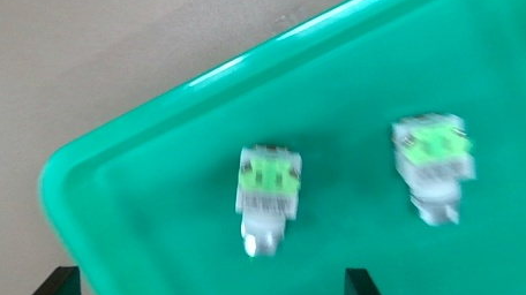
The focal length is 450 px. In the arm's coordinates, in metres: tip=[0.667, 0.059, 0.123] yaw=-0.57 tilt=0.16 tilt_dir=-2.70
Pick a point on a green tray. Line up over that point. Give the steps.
Green tray: at (481, 35)
Going straight down, the gripper lands at: (240, 172)
Error right in the image ≈ 0.145 m
Error up in the image ≈ 0.078 m
Image right, in the arm's axes = (cos(yaw), sin(yaw)) = (cos(-0.57), sin(-0.57)) = (0.842, -0.540)
Image up, in the arm's axes = (-sin(yaw), cos(yaw)) = (0.540, 0.842)
Move = error right · image right + error up · image up = 0.145 · (0.842, -0.540) + 0.078 · (0.540, 0.842) = (0.164, -0.013) m
Target = tip + move = (0.667, 0.059) + (0.164, -0.013) = (0.831, 0.046) m
Length of the move = √(0.164² + (-0.013)²) = 0.165 m
Lined up before moving (within 0.02 m)? 0.165 ≥ 0.02, so no
